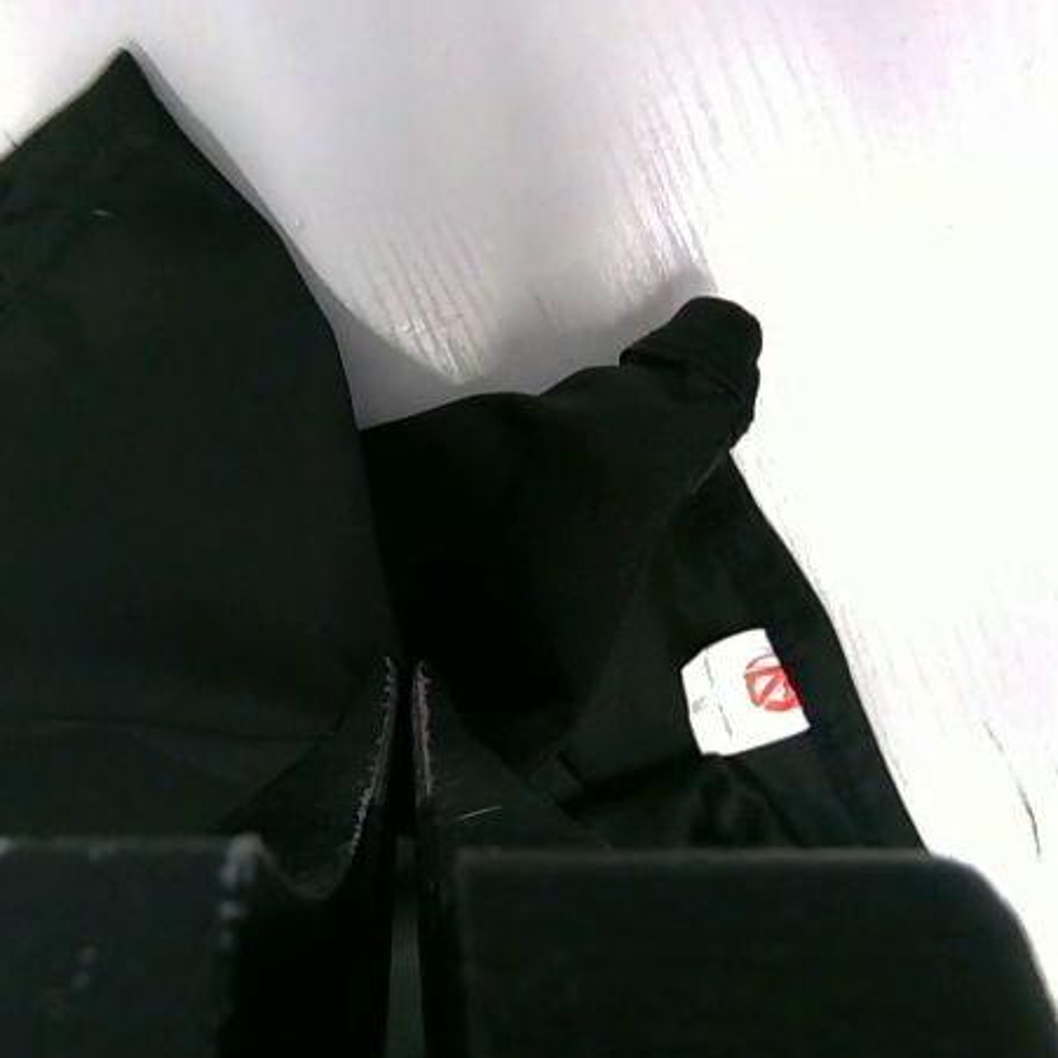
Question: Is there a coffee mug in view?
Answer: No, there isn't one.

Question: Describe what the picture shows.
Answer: Dark gripper jaws are positioned over a folded black cloth item with a white tag, lying on a pale, grained surface.

Question: How far does the camera sit from the small pale label at <744, 695>?
Answer: approx. 8.3 inches

Question: How far should the jaws open to grab the small pale label at <744, 695>?
Answer: approx. 0.9 inches

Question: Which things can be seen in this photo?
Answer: A black piece of fabric with a white and red tag, a pale surface, and dark gripper jaws.

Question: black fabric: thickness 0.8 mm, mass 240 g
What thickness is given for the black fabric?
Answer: The black fabric's thickness is given as 0.8 mm.

